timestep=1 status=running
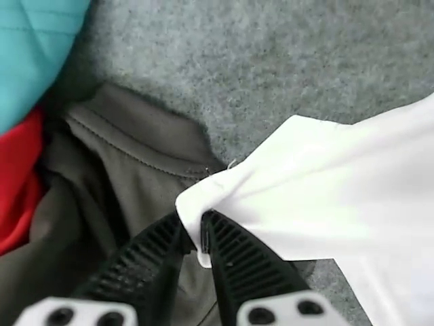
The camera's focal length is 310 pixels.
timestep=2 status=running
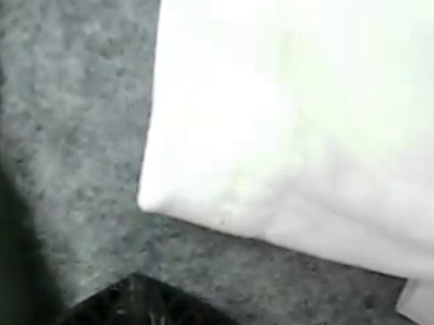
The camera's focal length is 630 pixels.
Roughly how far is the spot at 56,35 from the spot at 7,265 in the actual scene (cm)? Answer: 3.9 cm
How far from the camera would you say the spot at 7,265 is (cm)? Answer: 10.2 cm
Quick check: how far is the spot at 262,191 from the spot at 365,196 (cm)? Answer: 1.7 cm
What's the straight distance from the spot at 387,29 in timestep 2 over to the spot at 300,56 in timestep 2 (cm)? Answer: 1.4 cm
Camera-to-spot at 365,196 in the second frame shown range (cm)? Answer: 10.5 cm
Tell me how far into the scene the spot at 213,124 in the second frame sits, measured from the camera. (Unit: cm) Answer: 10.4 cm
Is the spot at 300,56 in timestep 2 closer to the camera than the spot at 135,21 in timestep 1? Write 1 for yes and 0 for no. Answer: 1
